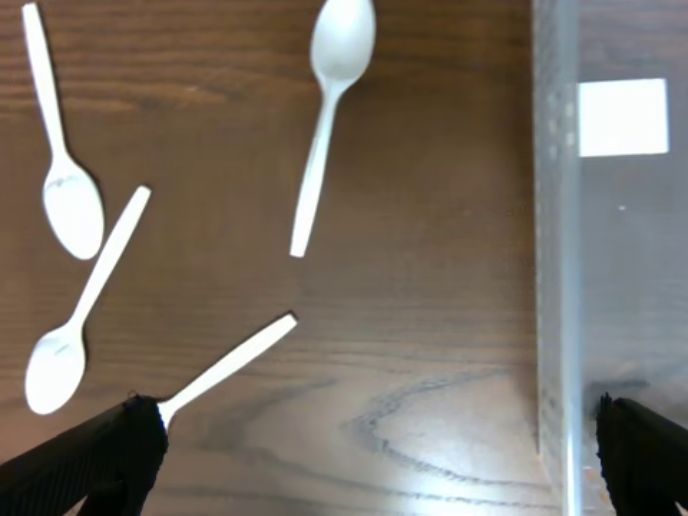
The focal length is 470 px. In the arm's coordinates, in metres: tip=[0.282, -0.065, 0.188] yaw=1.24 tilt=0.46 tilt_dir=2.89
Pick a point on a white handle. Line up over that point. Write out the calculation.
White handle: pixel (118, 238)
Spot straight below the gripper: (385, 312)
Error right in the image ≈ -0.176 m
Error up in the image ≈ 0.045 m
Image right, in the arm's axes = (cos(yaw), sin(yaw)) = (cos(1.24), sin(1.24)) = (0.325, 0.946)
Image up, in the arm's axes = (-sin(yaw), cos(yaw)) = (-0.946, 0.325)
Move = error right * image right + error up * image up = -0.176 * (0.325, 0.946) + 0.045 * (-0.946, 0.325) = (-0.100, -0.152) m
Goal = tip + move = (0.282, -0.065) + (-0.100, -0.152) = (0.182, -0.217) m
Length of the move = sqrt((-0.100)^2 + (-0.152)^2) = 0.182 m
Already lined up (within 0.02 m)? 0.182 >= 0.02, so no
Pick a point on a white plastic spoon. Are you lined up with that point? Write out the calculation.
White plastic spoon: pixel (53, 374)
Spot straight below the gripper: (385, 312)
Error right in the image ≈ -0.220 m
Error up in the image ≈ -0.045 m
Image right, in the arm's axes = (cos(yaw), sin(yaw)) = (cos(1.24), sin(1.24)) = (0.325, 0.946)
Image up, in the arm's axes = (-sin(yaw), cos(yaw)) = (-0.946, 0.325)
Move = error right * image right + error up * image up = -0.220 * (0.325, 0.946) + (-0.045) * (-0.946, 0.325) = (-0.029, -0.223) m
Goal = tip + move = (0.282, -0.065) + (-0.029, -0.223) = (0.253, -0.288) m
Length of the move = sqrt((-0.029)^2 + (-0.223)^2) = 0.225 m
Lined up (within 0.02 m)? 0.225 >= 0.02, so no
